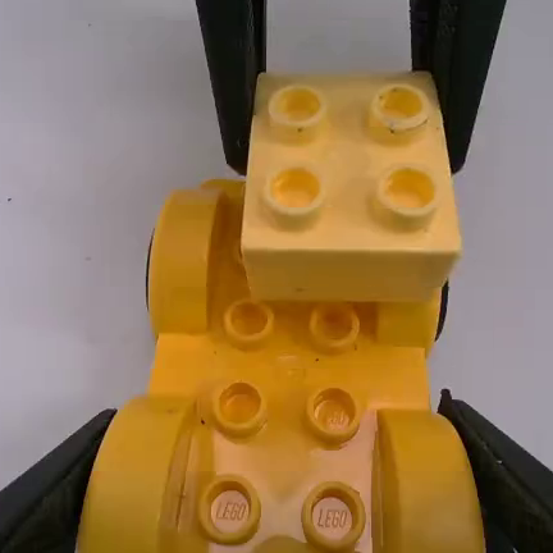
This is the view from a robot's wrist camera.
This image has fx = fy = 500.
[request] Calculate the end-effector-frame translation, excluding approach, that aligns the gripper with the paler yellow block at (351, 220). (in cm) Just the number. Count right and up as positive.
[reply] [+1.0, +4.4]
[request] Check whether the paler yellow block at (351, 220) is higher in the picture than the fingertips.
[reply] yes
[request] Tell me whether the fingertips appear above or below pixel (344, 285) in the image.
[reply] below
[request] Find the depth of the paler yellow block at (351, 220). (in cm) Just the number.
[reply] 7.3
